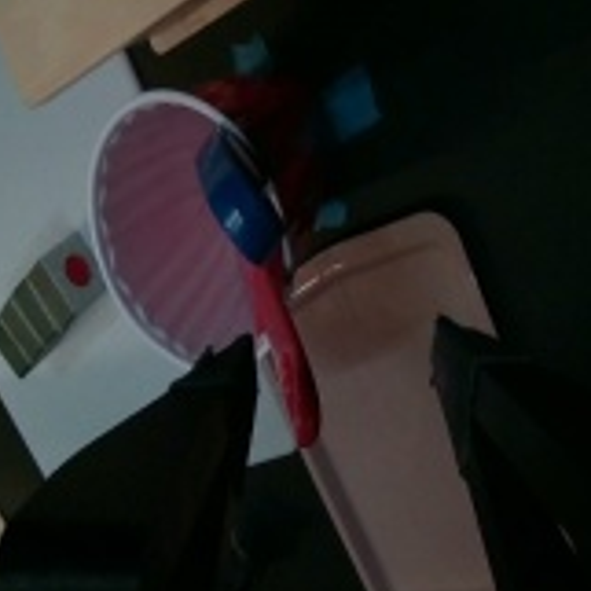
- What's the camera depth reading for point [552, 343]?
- ~30.4 cm
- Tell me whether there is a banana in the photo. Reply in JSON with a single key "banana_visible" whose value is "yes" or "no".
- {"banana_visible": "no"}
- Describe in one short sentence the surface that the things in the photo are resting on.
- The things are on a dark, nearly black surface, with some of them over a flat white sheet or board.
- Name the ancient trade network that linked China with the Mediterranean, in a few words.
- The Silk Road
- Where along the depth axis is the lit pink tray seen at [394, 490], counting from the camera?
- ~37.9 cm
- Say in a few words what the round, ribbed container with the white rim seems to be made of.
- Plastic, by the look of it
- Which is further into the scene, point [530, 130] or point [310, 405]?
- point [530, 130]
